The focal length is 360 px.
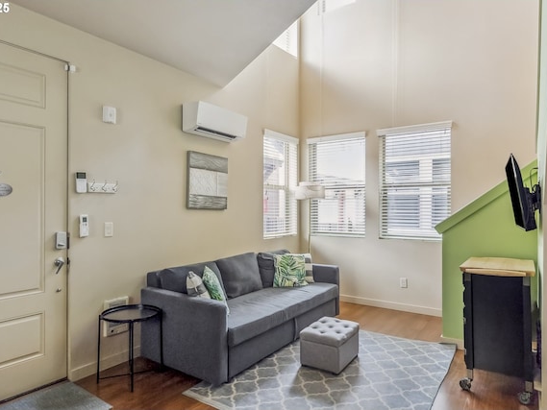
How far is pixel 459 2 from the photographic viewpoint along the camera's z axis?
4.50 metres

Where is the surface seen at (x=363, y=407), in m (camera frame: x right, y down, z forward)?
(0.62, 1.38, 2.49)

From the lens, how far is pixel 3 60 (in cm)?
255

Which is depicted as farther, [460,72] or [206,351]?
[460,72]

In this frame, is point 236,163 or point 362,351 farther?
point 236,163

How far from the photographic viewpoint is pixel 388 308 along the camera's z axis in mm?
4939

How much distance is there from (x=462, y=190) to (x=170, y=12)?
12.4 feet

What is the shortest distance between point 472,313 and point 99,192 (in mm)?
3168

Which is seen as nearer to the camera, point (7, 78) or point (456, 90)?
point (7, 78)

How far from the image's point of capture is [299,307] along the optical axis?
3582 millimetres

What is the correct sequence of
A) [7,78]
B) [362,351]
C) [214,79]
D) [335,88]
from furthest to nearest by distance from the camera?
1. [335,88]
2. [214,79]
3. [362,351]
4. [7,78]

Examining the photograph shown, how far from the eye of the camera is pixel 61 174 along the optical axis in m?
2.84

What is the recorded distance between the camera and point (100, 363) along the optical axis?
3051 mm

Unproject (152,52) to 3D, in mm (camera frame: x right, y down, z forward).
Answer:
(-1135, -1432, 3414)

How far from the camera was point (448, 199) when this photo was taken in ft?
15.0

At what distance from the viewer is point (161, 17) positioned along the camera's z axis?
307cm

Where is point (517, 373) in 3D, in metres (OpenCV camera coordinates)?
(1.78, 1.23, 2.65)

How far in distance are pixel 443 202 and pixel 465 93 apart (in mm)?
1356

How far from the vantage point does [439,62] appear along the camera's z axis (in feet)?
15.2

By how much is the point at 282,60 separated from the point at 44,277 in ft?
13.7

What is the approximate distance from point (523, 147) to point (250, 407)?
4008 mm

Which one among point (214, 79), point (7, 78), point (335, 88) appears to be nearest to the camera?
point (7, 78)

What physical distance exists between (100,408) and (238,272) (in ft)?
5.94
